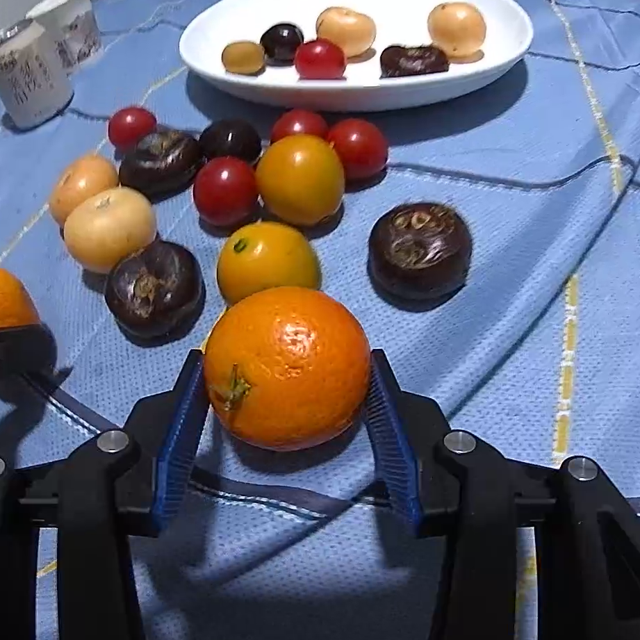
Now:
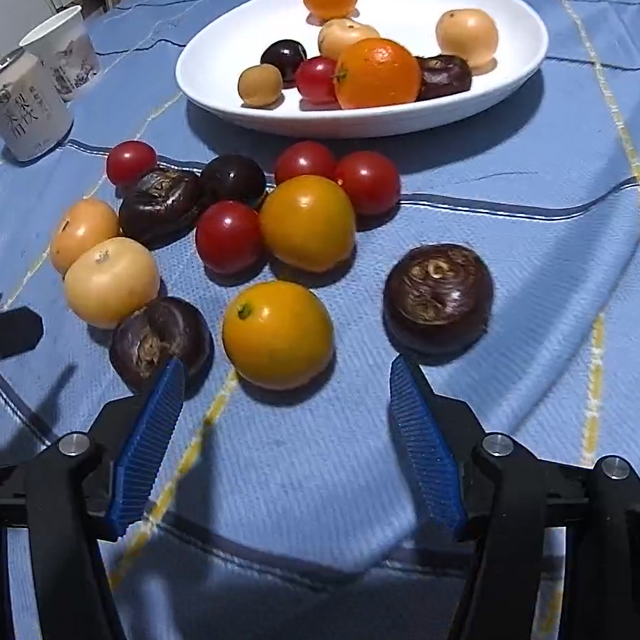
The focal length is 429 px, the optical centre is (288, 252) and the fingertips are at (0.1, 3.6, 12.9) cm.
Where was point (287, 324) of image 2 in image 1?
[280, 259]
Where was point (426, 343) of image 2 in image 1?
[407, 287]
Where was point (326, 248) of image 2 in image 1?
[316, 203]
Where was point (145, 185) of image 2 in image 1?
[146, 144]
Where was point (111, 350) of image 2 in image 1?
[107, 291]
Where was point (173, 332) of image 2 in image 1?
[169, 271]
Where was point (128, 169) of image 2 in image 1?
[130, 132]
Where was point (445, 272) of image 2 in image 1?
[427, 222]
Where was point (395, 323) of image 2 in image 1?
[379, 267]
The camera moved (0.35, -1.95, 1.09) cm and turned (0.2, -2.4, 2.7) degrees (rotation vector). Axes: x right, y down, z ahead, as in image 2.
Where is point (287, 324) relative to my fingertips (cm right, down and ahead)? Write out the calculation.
Match in image 1: (280, 259)
Lens distortion: small
Corrected for the turn = (280, 259) rotated by (-0.2, 2.4, -2.7) degrees = (298, 260)
Parallax in y = 260 − 324 = -64 px
Pixels from centre = 260 − 252 = 8 px
Depth = (focal length × move down − pixels from centre × move ahead) ÷ parallax = (429 × (-1.95) − 8 × 1.09) ÷ (-64) = (-836.55 − 8.72) ÷ (-64) = -845.27 ÷ (-64) = 13.2 cm
Right of the camera = (x − centre x) × depth ÷ focal length = (287 − 288) × 13.2 ÷ 429 = 0.0 cm
Down from the camera = (y − centre y) × depth ÷ focal length = (324 − 252) × 13.2 ÷ 429 = 2.2 cm
From the fingertips = (right, down, depth) − fingertips = (0.0, 2.2, 13.2) − (0.1, 3.6, 12.9) = (-0.1, -1.4, 0.3) cm
Between the fingers? maybe
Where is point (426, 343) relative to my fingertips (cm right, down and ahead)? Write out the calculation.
Match in image 1: (407, 287)
Lens distortion: small
Corrected for the turn = (407, 287) rotated by (-0.2, 2.4, -2.7) degrees = (428, 283)
Parallax in y = 283 − 343 = -60 px
Pixels from centre = 283 − 252 = 31 px
Depth = (focal length × move down − pixels from centre × move ahead) ÷ parallax = (429 × (-1.95) − 31 × 1.09) ÷ (-60) = (-836.55 − 33.79) ÷ (-60) = -870.34 ÷ (-60) = 14.5 cm
Right of the camera ≈ 4.9 cm
Down from the camera ≈ 3.3 cm
From the fingertips = (right, down, depth) − fingertips = (4.9, 3.3, 14.5) − (0.1, 3.6, 12.9) = (4.8, -0.3, 1.6) cm
Between the fingers? no
